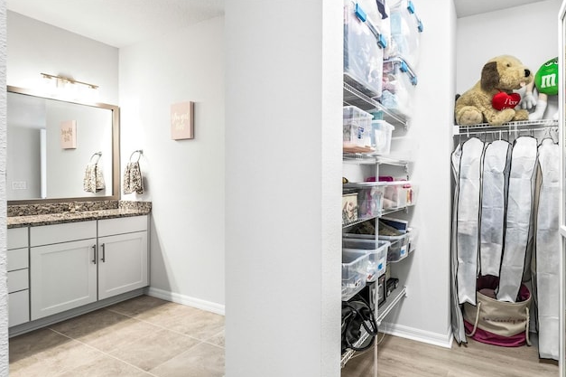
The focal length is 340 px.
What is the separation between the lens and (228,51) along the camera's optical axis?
53.1 inches

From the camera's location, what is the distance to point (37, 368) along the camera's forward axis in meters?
2.17

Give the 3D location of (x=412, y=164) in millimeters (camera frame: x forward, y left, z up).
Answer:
(2595, -977, 177)

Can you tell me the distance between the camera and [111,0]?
9.00ft

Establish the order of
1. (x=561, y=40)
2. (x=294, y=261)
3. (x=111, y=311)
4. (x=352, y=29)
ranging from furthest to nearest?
(x=111, y=311)
(x=561, y=40)
(x=352, y=29)
(x=294, y=261)

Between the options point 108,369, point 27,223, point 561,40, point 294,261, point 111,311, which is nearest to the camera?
point 294,261

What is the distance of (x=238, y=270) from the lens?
1.32 m

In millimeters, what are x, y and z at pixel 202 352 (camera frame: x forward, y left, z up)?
(2393, 561, -1142)

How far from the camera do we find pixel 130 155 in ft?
12.0

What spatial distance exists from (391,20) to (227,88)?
51.0 inches

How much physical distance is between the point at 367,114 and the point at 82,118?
9.99 feet

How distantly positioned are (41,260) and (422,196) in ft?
9.69

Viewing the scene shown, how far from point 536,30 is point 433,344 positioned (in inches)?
98.4

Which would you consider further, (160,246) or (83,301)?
(160,246)

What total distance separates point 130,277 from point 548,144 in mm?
3659

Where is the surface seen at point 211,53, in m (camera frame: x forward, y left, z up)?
(3.09, 0.64, 1.21)

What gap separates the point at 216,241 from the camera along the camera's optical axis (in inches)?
123

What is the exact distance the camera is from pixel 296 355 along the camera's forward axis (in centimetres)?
119

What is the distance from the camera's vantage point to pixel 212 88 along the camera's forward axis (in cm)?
308

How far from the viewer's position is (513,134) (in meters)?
2.73

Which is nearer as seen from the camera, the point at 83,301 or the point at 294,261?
the point at 294,261

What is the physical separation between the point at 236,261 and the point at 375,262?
2.50 feet

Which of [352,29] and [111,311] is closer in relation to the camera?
[352,29]
